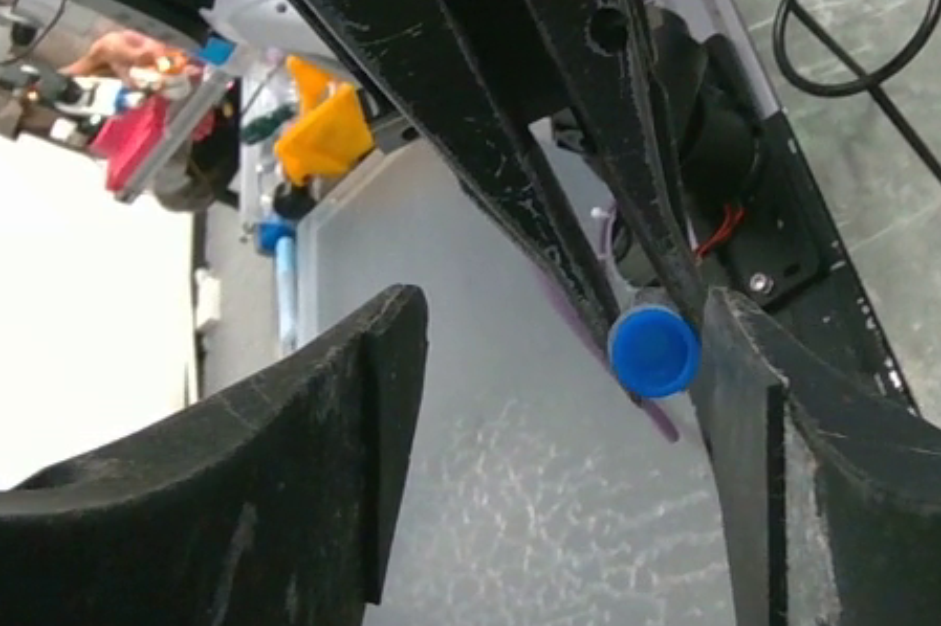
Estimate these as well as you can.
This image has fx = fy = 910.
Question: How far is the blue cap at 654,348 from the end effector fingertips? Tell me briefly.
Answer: Looks like 2.0cm.

